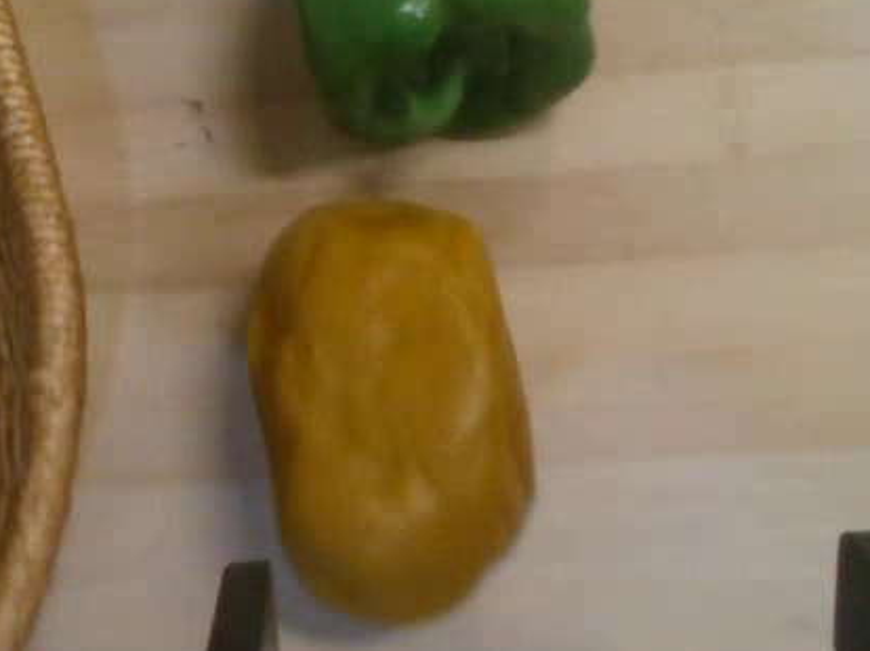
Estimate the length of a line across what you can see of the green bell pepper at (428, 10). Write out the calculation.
True size ~ 6.4 cm
Endpoints: (299, 10), (591, 10)
Size in pixels = 591 - 299 = 292 px
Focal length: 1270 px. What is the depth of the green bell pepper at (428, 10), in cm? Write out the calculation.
Distance from the camera = focal length * true size / size in pixels = 1270 * 6.4 / 292 = 27.8 cm
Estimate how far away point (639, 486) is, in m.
0.300
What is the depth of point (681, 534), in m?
0.298
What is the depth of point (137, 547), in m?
0.305
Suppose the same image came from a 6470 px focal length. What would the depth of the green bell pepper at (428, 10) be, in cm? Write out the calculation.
Distance from the camera = focal length * true size / size in pixels = 6470 * 6.4 / 292 = 141.8 cm
